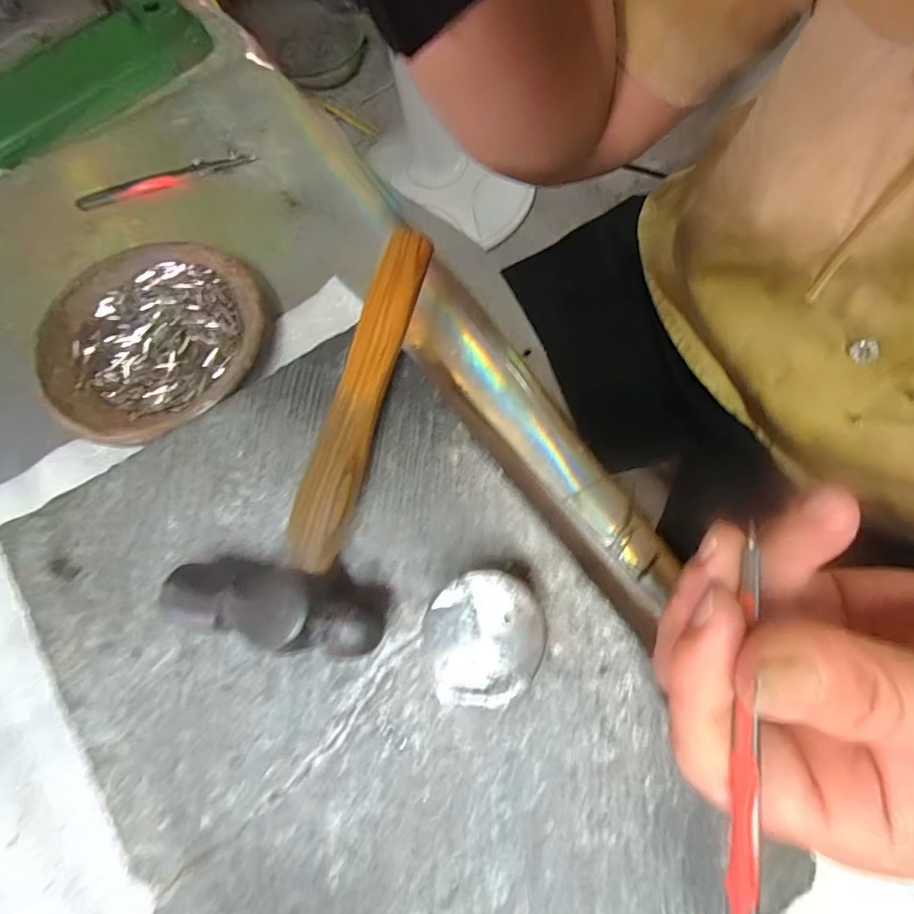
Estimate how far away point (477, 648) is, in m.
0.130
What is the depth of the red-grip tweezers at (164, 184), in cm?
28.6
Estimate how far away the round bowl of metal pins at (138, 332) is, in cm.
24.3
